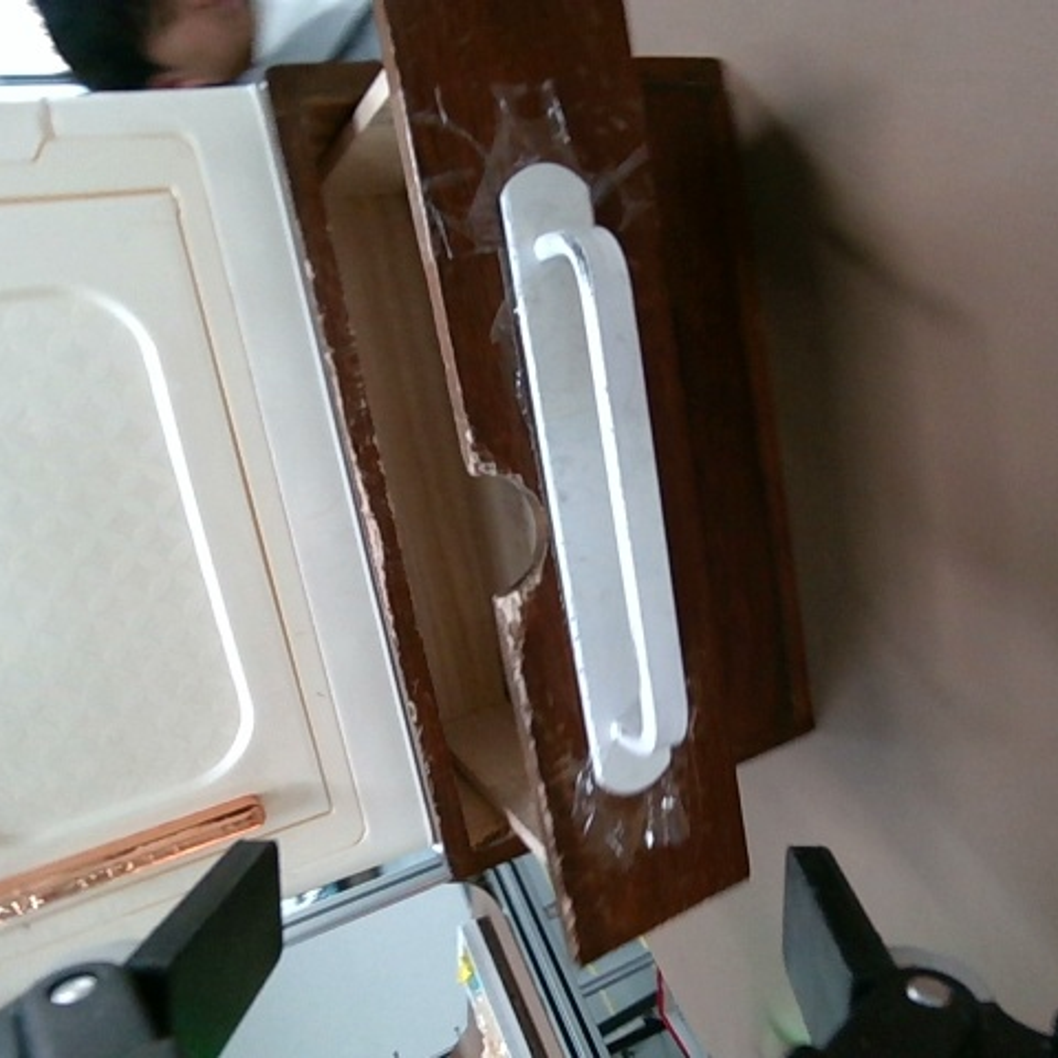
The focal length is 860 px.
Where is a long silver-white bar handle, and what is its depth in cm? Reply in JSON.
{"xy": [596, 486], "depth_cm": 27.7}
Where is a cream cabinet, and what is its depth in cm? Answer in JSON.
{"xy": [73, 530], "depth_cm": 32.3}
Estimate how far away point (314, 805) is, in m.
0.376
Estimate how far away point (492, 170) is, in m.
0.253
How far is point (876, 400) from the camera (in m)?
0.368
